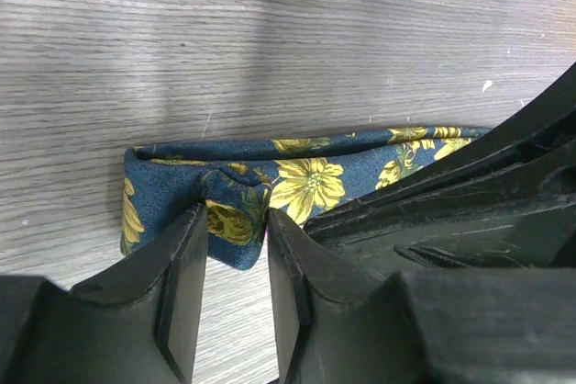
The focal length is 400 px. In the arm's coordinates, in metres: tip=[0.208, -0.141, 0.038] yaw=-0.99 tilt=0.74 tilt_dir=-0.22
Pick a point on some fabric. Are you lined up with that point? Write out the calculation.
Fabric: at (300, 176)
Spot straight below the gripper: (235, 213)
Offset right in the image ≈ 0.041 m
Offset up in the image ≈ 0.001 m
Image right, in the arm's axes = (cos(yaw), sin(yaw)) = (cos(-0.99), sin(-0.99)) = (0.549, -0.836)
Image up, in the arm's axes = (-sin(yaw), cos(yaw)) = (0.836, 0.549)
Move = offset right · image right + offset up · image up = 0.041 · (0.549, -0.836) + 0.001 · (0.836, 0.549) = (0.023, -0.034) m
Goal = tip + move = (0.208, -0.141) + (0.023, -0.034) = (0.231, -0.175) m
Distance to move = √(0.023² + (-0.034)²) = 0.041 m
Lined up (within 0.02 m)? 0.041 ≥ 0.02, so no
